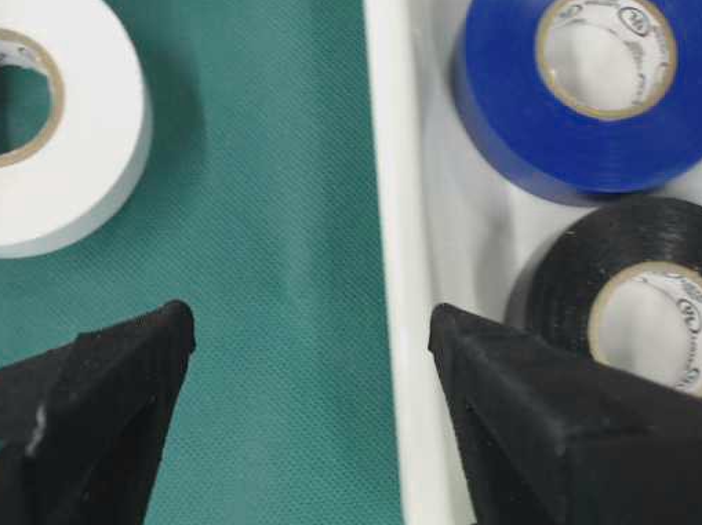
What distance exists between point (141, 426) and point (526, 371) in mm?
57

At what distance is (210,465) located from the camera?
0.765 ft

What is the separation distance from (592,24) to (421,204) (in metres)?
0.091

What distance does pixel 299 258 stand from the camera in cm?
24.4

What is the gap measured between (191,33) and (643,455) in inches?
7.89

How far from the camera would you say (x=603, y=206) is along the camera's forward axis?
24.4 cm

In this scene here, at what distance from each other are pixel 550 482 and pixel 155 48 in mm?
190

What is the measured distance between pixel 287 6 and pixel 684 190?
0.123 meters

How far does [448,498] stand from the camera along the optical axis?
19.9cm

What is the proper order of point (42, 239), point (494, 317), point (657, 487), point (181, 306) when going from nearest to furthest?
point (657, 487)
point (181, 306)
point (42, 239)
point (494, 317)

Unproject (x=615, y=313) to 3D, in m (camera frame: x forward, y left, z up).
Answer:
(0.240, -0.071, -0.014)

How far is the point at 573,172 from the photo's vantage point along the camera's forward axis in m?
0.233

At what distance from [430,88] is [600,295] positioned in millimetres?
74

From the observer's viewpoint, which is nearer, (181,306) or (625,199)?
(181,306)

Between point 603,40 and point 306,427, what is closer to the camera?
point 306,427

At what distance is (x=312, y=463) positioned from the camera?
0.235m

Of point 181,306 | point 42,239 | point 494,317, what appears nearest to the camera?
point 181,306

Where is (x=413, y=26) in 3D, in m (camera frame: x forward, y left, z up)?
(0.213, -0.015, 0.055)

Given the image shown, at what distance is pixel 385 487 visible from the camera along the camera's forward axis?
0.773ft

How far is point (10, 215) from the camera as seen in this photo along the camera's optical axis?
0.724ft

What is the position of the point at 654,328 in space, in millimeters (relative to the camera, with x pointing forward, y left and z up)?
(243, -82, -18)

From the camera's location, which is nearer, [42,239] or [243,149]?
[42,239]

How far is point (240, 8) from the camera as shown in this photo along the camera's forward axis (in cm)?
25.5
